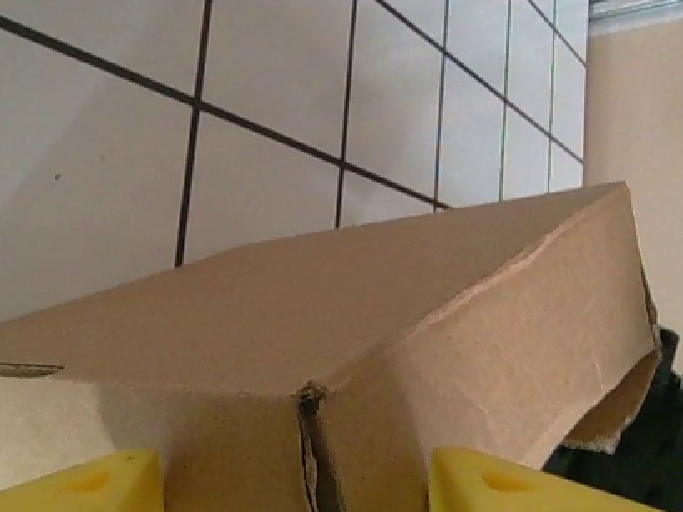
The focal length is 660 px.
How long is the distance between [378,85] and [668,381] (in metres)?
0.209

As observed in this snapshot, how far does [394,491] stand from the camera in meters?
0.091

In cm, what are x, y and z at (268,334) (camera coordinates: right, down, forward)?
(-1.3, 1.4, 11.4)

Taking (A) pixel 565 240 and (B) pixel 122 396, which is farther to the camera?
(A) pixel 565 240

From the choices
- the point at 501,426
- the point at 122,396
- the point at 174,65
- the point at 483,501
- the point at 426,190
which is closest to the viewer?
the point at 483,501

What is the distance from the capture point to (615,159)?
2.258 ft

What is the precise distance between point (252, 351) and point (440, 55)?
36.0 cm

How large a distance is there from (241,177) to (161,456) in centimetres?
19.5

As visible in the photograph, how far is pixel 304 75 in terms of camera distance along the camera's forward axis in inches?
12.38

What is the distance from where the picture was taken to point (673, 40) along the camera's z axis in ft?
2.220

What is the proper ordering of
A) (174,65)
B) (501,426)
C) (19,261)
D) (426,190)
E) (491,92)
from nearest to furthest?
(501,426), (19,261), (174,65), (426,190), (491,92)

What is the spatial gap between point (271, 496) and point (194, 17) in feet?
0.721

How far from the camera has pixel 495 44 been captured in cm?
49.8

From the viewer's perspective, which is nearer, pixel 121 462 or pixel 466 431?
pixel 121 462

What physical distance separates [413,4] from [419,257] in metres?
0.287

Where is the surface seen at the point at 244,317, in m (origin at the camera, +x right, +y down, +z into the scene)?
(-0.020, 0.012, 0.133)

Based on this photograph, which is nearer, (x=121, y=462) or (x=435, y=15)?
(x=121, y=462)

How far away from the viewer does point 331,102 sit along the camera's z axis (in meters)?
0.332

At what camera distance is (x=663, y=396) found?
23.7cm

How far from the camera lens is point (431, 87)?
0.416m

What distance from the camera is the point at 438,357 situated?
10.5 cm

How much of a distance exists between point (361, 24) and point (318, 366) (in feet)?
0.978

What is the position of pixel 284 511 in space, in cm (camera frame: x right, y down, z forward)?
(-0.7, 3.2, 8.4)
